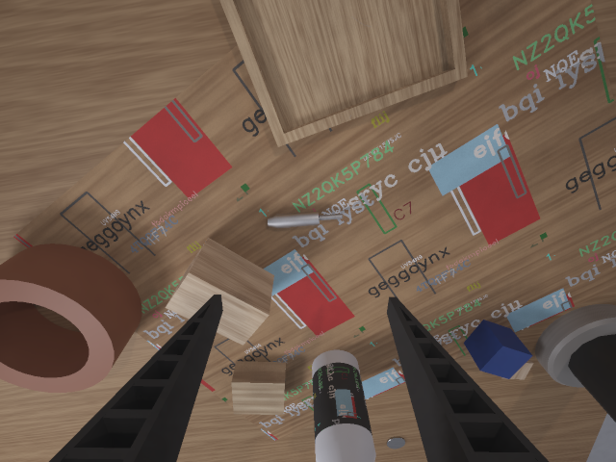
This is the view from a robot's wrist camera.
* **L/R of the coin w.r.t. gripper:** right
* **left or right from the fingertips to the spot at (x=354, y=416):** right
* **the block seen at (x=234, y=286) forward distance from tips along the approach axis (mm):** 62
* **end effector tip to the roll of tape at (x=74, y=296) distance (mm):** 171
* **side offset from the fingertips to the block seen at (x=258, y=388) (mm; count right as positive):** -45
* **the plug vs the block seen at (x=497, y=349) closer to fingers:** plug
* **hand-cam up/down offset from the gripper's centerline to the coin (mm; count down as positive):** 290
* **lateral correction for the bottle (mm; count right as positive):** 27
